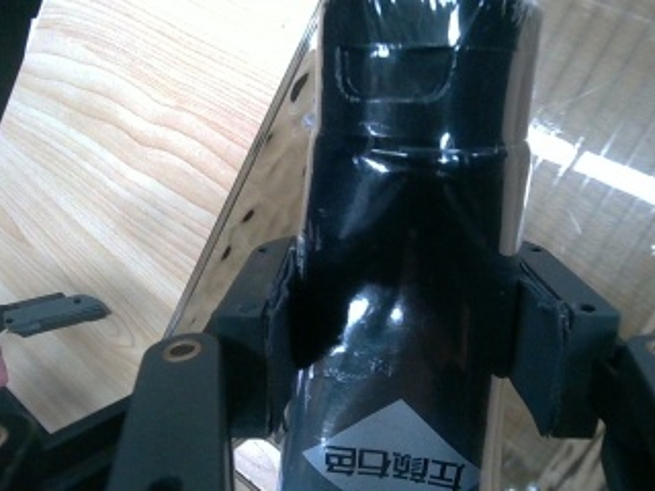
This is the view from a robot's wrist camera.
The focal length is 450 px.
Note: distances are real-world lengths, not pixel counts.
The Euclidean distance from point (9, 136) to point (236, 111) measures nineteen centimetres.
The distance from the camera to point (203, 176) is twenty-six centimetres.
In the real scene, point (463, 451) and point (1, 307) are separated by twenty-two centimetres, point to point.
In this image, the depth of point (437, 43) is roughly seven centimetres.
